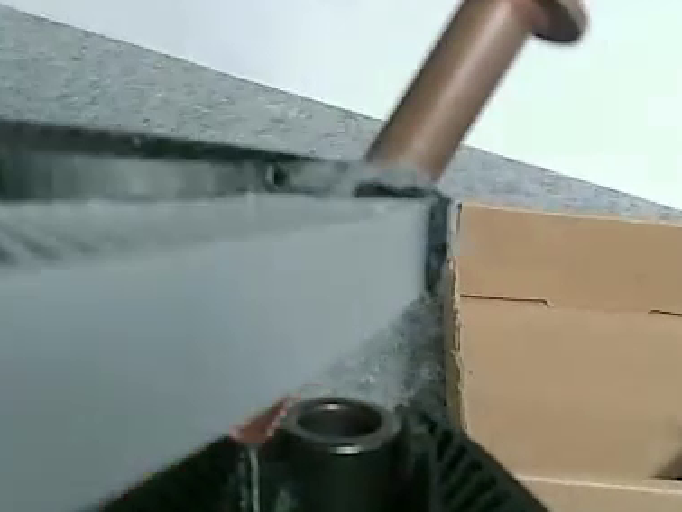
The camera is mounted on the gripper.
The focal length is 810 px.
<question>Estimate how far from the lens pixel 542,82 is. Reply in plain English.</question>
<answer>The z-distance from the camera to pixel 542,82 is 47.4 cm.</answer>
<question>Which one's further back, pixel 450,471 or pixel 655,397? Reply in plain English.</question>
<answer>In terms of distance to the camera, between pixel 450,471 and pixel 655,397 the larger belongs to pixel 655,397.</answer>
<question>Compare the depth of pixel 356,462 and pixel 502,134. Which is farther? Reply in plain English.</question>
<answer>Of pixel 356,462 and pixel 502,134, the one sitting further away is pixel 502,134.</answer>
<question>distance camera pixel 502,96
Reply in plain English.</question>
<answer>The camera sees pixel 502,96 at a depth of 49.1 cm.</answer>
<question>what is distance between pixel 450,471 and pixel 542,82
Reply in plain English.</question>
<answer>The 3D distance between pixel 450,471 and pixel 542,82 comes to 40.2 cm.</answer>
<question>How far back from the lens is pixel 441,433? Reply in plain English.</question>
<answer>Pixel 441,433 is at a depth of 11.7 cm.</answer>
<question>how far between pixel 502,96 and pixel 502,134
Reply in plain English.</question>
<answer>distance from pixel 502,96 to pixel 502,134 is roughly 2.4 cm</answer>
